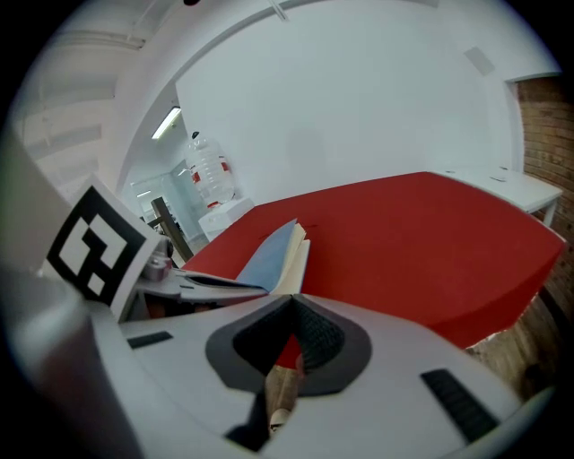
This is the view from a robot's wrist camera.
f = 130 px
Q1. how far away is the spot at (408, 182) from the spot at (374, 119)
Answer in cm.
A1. I'd say 39 cm.

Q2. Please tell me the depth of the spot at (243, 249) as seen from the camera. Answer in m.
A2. I'd say 0.42 m.

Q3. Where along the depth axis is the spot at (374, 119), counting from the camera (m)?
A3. I'd estimate 0.54 m.

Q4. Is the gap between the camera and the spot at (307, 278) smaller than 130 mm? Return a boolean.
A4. False

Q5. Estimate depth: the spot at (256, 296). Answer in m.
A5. The spot at (256, 296) sits about 0.14 m away.

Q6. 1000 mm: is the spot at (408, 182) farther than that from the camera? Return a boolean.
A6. False

